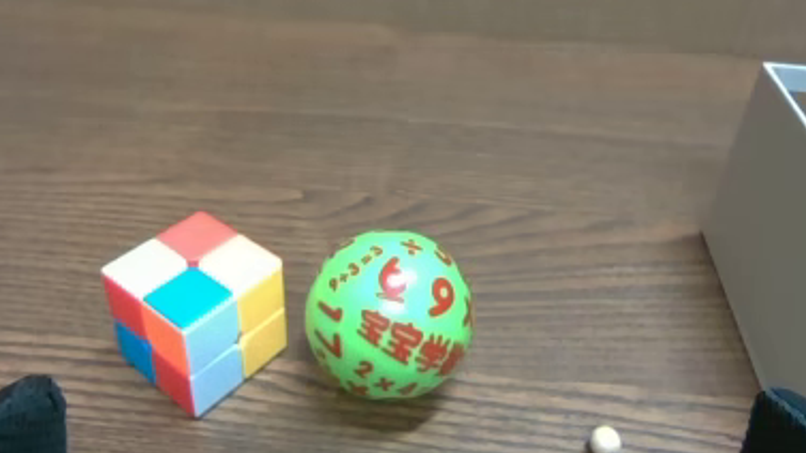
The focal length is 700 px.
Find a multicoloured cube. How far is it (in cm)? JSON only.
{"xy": [197, 283], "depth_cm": 26.1}
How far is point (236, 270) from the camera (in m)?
0.268
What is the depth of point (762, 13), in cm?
57.2
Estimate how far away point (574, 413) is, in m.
0.281
